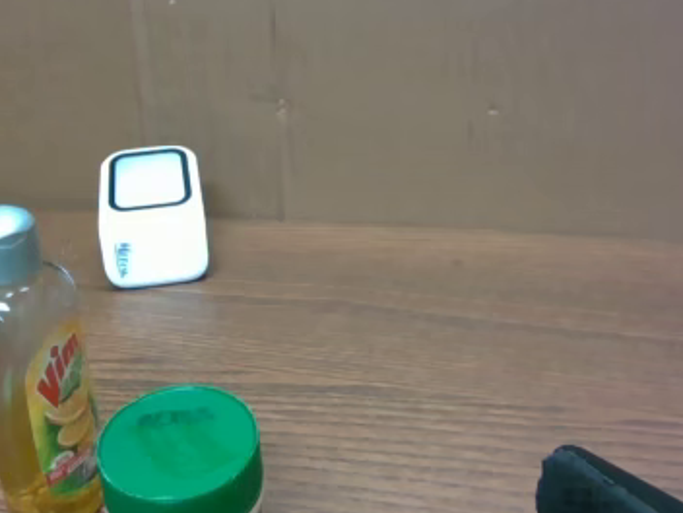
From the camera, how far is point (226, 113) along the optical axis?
618 millimetres

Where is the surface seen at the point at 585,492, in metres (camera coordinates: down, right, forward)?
(0.031, 0.032, 0.090)

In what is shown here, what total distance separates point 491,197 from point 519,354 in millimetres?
208

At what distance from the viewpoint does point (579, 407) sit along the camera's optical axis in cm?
39.8

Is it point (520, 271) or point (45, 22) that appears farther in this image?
point (45, 22)

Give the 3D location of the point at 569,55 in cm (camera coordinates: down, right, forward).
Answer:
(-16.5, 18.3, 54.7)

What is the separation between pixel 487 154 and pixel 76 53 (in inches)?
16.62

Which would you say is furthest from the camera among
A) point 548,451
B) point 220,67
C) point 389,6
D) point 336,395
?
point 220,67

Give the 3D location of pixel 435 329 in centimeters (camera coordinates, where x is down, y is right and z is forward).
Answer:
(5.2, 6.5, 47.1)

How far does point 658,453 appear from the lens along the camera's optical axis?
14.40 inches

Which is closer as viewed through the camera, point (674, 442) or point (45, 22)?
point (674, 442)

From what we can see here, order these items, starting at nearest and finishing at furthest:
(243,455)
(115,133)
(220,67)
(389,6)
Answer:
1. (243,455)
2. (389,6)
3. (220,67)
4. (115,133)

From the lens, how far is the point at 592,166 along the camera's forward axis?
23.08 inches

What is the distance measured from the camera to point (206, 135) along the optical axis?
2.071 feet

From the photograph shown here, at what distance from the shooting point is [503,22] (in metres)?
0.543

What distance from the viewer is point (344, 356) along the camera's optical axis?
0.439 meters

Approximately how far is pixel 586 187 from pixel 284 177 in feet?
0.907

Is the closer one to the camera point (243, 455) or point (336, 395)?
point (243, 455)

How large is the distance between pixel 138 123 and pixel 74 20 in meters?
0.121

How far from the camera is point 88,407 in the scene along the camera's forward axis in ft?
0.959

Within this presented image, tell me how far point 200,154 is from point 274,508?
0.413m

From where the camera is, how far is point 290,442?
36.4 centimetres

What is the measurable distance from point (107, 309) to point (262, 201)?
0.220 meters
